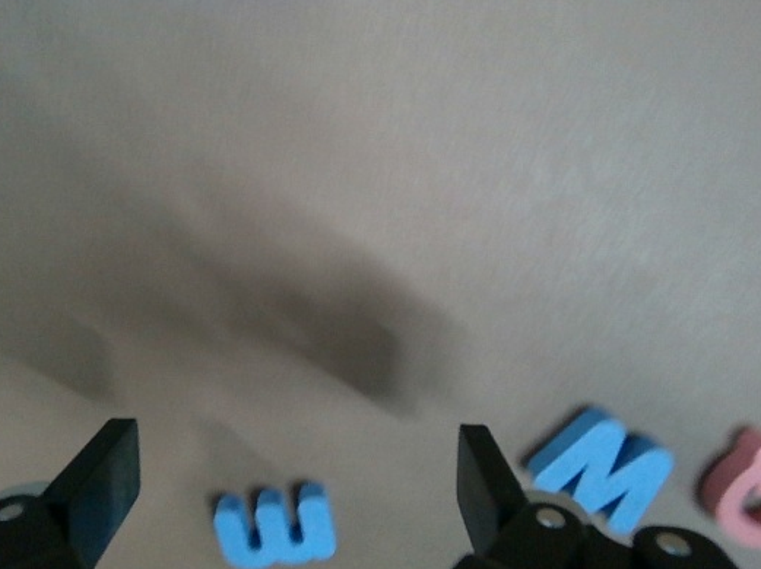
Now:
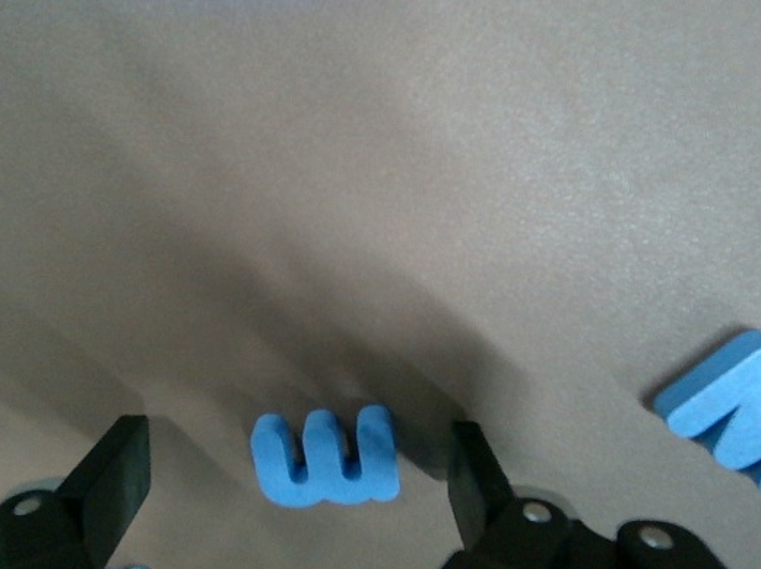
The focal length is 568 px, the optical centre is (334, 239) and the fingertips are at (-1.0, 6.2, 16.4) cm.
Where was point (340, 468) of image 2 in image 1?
[287, 534]
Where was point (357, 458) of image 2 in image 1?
[300, 526]
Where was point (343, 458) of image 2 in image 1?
[290, 526]
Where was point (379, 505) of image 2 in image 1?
[319, 564]
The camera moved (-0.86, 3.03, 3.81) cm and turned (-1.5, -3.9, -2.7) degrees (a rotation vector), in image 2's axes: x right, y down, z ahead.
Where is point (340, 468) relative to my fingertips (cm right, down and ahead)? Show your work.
In image 1: (287, 534)
Lens distortion: small
Corrected for the turn = (287, 534) rotated by (1.5, 3.9, 2.7) degrees = (313, 513)
Shift in y = 513 - 468 = 45 px
Pixels from centre = 513 - 239 = 274 px
Depth = (focal length * move down - pixels from centre * move ahead) / shift = (568 * 3.03 - 274 * 3.81) / 45 = (1721.04 - 1043.94) / 45 = 677.1 / 45 = 15.0 cm
Right of the camera = (x - centre x) * depth / focal length = (340 - 334) * 15.0 / 568 = 0.2 cm
Down from the camera = (y - centre y) * depth / focal length = (468 - 239) * 15.0 / 568 = 6.0 cm
Offset = (right, down, depth) - fingertips = (0.2, 6.0, 15.0) - (-1.0, 6.2, 16.4) = (1.2, -0.2, -1.4) cm
Would closing now pinch that exact spot? yes
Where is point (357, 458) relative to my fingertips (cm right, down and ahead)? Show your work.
In image 1: (300, 526)
Lens distortion: small
Corrected for the turn = (300, 526) rotated by (1.5, 3.9, 2.7) degrees = (326, 506)
Shift in y = 506 - 458 = 48 px
Pixels from centre = 506 - 239 = 267 px
Depth = (focal length * move down - pixels from centre * move ahead) / shift = (568 * 3.03 - 267 * 3.81) / 48 = (1721.04 - 1017.27) / 48 = 703.77 / 48 = 14.7 cm
Right of the camera = (x - centre x) * depth / focal length = (357 - 334) * 14.7 / 568 = 0.6 cm
Down from the camera = (y - centre y) * depth / focal length = (458 - 239) * 14.7 / 568 = 5.7 cm
Offset = (right, down, depth) - fingertips = (0.6, 5.7, 14.7) - (-1.0, 6.2, 16.4) = (1.6, -0.5, -1.7) cm
Would closing now pinch that exact spot? yes
